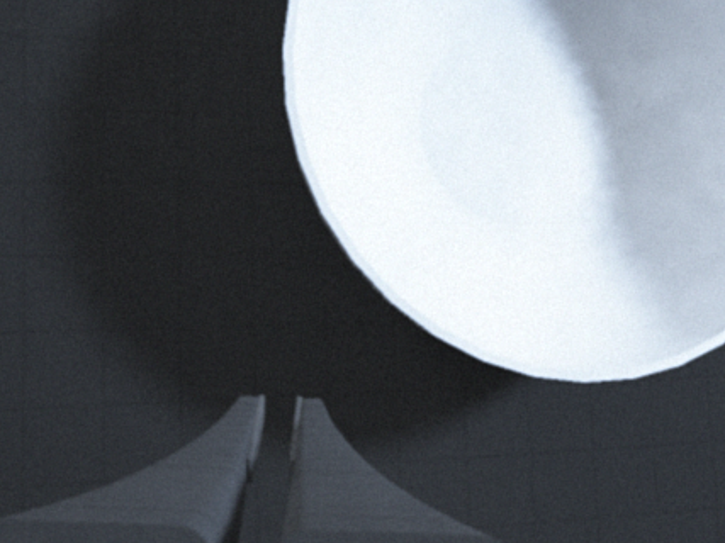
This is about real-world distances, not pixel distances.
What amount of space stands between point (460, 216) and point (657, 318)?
81mm

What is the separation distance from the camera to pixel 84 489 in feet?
0.84

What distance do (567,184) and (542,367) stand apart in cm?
9.8

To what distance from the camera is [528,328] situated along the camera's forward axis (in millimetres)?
270

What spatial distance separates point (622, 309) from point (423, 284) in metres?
0.08

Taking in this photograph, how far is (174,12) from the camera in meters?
0.28

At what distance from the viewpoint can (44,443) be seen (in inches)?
10.08

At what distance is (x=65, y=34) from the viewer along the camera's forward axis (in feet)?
0.89

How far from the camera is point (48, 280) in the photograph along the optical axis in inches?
10.29

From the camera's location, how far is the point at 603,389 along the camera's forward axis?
301mm

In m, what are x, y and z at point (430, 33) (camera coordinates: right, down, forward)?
(0.027, -0.093, 0.295)

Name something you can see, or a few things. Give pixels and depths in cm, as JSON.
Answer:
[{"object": "bowl", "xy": [562, 109], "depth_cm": 30.5}]

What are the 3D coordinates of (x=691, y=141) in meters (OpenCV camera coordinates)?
(0.132, -0.052, 0.302)

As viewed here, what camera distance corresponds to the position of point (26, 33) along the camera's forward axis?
10.56 inches
